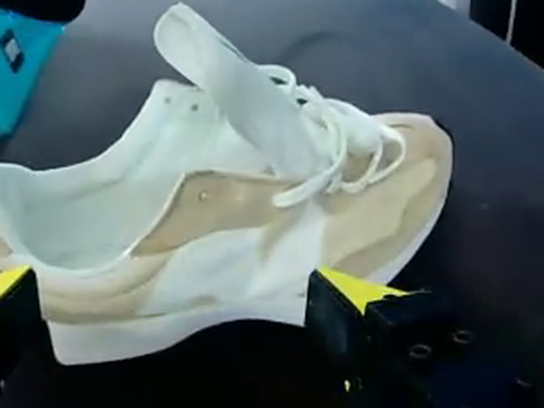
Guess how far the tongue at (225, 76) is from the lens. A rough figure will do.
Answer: about 124 millimeters
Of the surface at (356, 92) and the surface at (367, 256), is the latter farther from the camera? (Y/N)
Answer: N
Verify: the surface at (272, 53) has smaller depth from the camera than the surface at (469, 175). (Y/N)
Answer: N
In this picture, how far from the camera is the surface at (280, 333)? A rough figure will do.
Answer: about 216 millimeters
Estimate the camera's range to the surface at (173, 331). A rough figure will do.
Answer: about 201 millimeters
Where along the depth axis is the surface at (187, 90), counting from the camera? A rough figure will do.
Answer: about 183 millimeters
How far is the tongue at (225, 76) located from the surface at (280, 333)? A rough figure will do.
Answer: about 152 millimeters
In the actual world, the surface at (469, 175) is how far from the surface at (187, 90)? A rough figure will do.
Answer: about 231 millimeters
